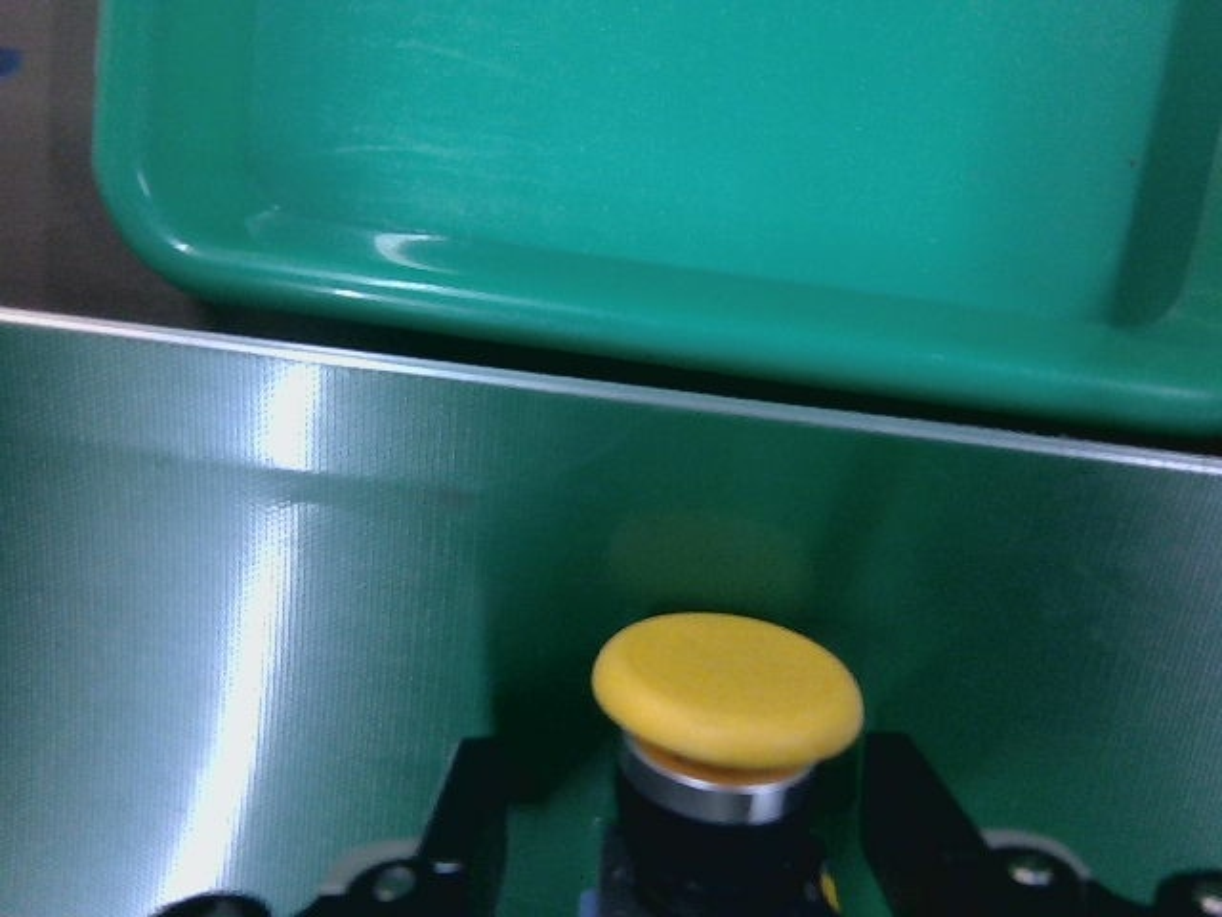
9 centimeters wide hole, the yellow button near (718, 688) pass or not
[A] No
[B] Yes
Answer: [B]
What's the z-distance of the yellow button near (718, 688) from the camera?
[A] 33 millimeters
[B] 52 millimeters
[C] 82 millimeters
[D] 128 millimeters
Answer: [D]
